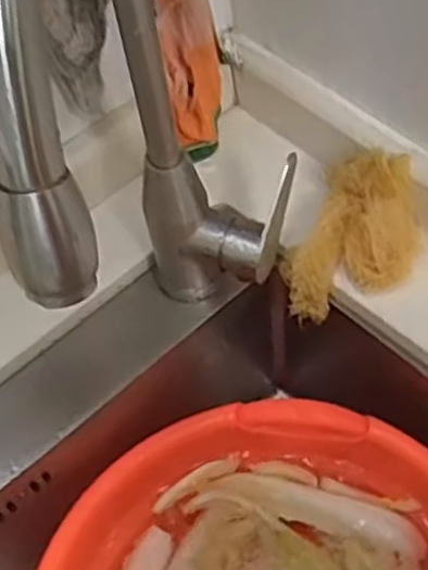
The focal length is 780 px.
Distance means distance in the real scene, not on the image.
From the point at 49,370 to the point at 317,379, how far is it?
0.959 feet

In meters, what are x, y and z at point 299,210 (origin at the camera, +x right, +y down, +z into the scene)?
(0.067, -0.058, 0.607)

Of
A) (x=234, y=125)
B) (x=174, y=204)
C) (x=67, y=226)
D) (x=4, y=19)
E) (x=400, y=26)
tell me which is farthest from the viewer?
(x=234, y=125)

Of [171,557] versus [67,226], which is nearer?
[67,226]

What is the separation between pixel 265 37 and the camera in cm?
64.8

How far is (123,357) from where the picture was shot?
0.862 meters

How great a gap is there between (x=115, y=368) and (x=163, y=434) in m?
0.290

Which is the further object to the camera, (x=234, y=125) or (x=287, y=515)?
(x=234, y=125)

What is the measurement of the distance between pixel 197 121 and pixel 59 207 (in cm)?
37.9

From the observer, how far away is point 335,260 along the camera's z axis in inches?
21.87

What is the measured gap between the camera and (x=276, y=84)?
0.618 meters

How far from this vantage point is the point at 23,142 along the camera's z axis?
0.237 meters

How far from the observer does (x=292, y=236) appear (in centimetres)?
59.9

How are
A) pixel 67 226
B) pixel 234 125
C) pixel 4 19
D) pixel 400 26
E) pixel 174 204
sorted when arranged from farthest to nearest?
pixel 234 125, pixel 400 26, pixel 174 204, pixel 67 226, pixel 4 19

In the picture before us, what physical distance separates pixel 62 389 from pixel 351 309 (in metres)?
0.402

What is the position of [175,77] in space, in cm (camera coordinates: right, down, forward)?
(-2.7, -14.9, 58.5)

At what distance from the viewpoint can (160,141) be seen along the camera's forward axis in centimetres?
48.8

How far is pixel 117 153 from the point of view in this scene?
60.3 cm

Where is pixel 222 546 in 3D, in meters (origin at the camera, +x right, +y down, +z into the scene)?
(0.006, 0.200, 0.582)

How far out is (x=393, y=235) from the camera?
0.540m

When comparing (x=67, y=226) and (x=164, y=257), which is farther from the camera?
(x=164, y=257)

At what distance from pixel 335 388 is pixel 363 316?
0.181 m

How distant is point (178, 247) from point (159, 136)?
87 millimetres
